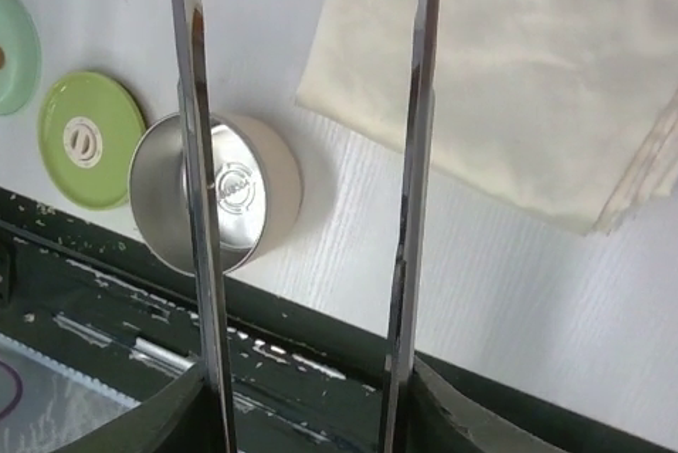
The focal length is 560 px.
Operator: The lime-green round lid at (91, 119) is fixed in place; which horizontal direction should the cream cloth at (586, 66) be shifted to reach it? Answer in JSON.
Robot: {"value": "left"}
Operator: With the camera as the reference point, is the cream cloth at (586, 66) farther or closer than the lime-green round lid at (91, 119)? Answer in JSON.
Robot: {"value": "closer"}
